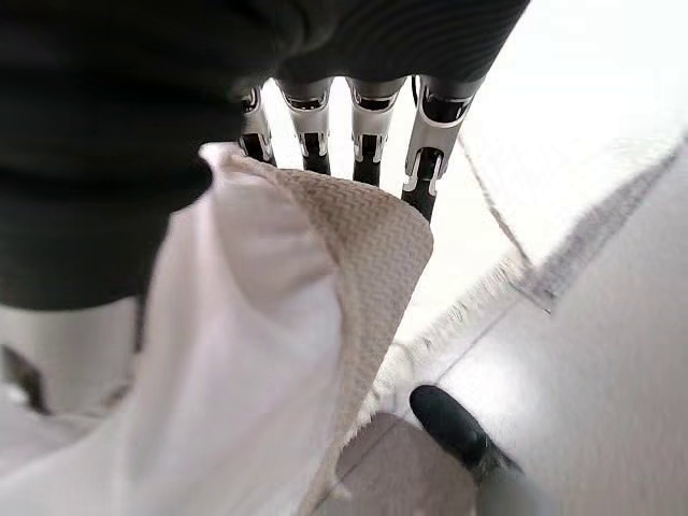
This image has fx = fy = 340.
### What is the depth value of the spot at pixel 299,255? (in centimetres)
10.7 centimetres

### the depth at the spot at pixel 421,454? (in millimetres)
552 millimetres

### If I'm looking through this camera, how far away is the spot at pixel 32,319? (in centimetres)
6.8 centimetres

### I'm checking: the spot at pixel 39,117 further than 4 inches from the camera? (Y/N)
N

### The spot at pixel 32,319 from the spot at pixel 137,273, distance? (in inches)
0.9 inches

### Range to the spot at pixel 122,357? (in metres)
0.082 metres

